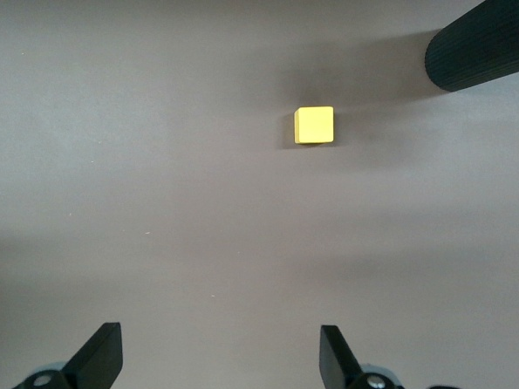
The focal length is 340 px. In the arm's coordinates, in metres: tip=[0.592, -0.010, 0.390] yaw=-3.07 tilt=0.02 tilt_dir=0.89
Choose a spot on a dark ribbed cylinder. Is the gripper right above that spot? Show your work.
Dark ribbed cylinder: at (477, 50)
Spot straight below the gripper: (240, 215)
Error right in the picture ≈ 0.288 m
Error up in the picture ≈ 0.216 m
Picture right, in the arm's axes = (cos(yaw), sin(yaw)) = (cos(-3.07), sin(-3.07)) = (-0.997, -0.072)
Picture up, in the arm's axes = (-sin(yaw), cos(yaw)) = (0.072, -0.997)
Move = error right · picture right + error up · picture up = 0.288 · (-0.997, -0.072) + 0.216 · (0.072, -0.997) = (-0.272, -0.236) m
Target = tip + move = (0.592, -0.010) + (-0.272, -0.236) = (0.320, -0.246) m
Distance to move = √((-0.272)² + (-0.236)²) = 0.360 m
Lined up (within 0.02 m)? 0.360 ≥ 0.02, so no
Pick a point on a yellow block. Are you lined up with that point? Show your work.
Yellow block: at (312, 121)
Spot straight below the gripper: (240, 215)
Error right in the picture ≈ 0.104 m
Error up in the picture ≈ 0.143 m
Picture right, in the arm's axes = (cos(yaw), sin(yaw)) = (cos(-3.07), sin(-3.07)) = (-0.997, -0.072)
Picture up, in the arm's axes = (-sin(yaw), cos(yaw)) = (0.072, -0.997)
Move = error right · picture right + error up · picture up = 0.104 · (-0.997, -0.072) + 0.143 · (0.072, -0.997) = (-0.093, -0.150) m
Target = tip + move = (0.592, -0.010) + (-0.093, -0.150) = (0.499, -0.160) m
Distance to move = √((-0.093)² + (-0.150)²) = 0.176 m
Lined up (within 0.02 m)? 0.176 ≥ 0.02, so no
